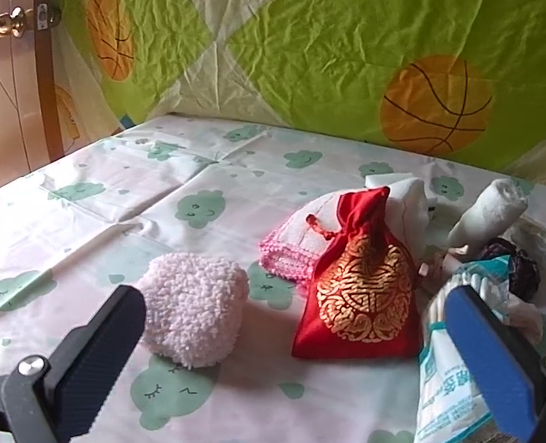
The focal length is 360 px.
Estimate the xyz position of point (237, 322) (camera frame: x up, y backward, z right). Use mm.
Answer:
(-57, -199, -20)

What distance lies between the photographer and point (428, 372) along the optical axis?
16.1cm

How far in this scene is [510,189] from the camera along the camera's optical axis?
23.7 centimetres

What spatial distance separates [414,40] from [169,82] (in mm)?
391

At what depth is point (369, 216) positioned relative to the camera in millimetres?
231

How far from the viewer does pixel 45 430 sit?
50mm

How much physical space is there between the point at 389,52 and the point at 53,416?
461mm

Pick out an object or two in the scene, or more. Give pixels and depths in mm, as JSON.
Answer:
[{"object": "white-and-teal plastic packet", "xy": [452, 407], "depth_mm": 124}]

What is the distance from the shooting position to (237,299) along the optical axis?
8.07 inches

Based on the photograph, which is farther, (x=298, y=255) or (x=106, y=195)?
(x=106, y=195)

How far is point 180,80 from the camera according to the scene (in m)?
0.54

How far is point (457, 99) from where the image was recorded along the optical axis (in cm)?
39.3

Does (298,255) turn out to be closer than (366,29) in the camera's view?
Yes

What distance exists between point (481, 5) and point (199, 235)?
40.3cm

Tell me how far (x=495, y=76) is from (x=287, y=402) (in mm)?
419

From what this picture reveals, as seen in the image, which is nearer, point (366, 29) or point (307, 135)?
point (366, 29)

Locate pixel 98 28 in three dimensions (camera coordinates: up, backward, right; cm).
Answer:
(35.0, -54.7, -33.5)

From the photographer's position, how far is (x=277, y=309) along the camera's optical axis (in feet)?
0.78
